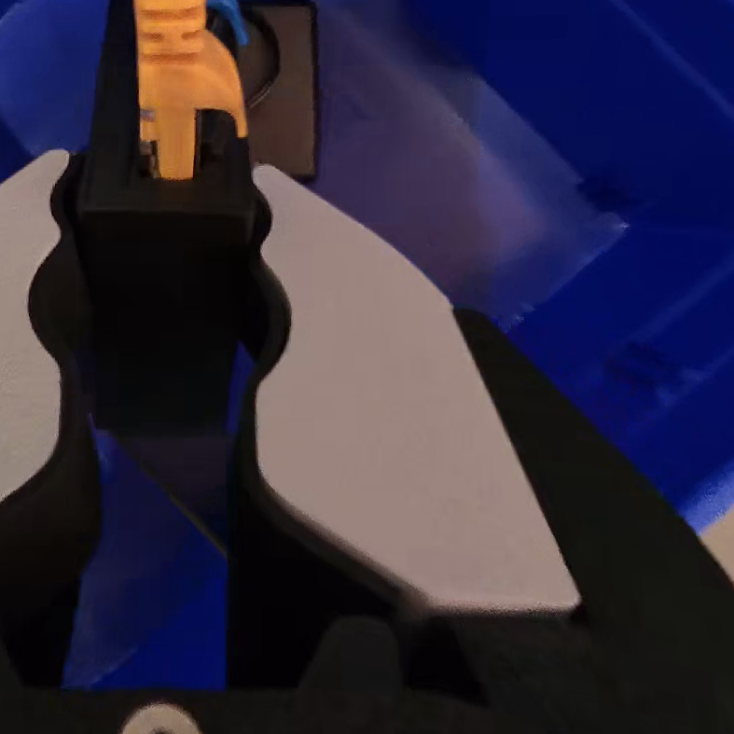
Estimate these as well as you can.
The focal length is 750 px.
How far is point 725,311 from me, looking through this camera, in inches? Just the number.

7.5

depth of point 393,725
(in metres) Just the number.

0.057

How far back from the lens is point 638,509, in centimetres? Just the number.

8.2

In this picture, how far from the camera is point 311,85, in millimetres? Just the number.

204

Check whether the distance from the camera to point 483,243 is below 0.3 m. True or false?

true

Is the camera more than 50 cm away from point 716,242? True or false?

false

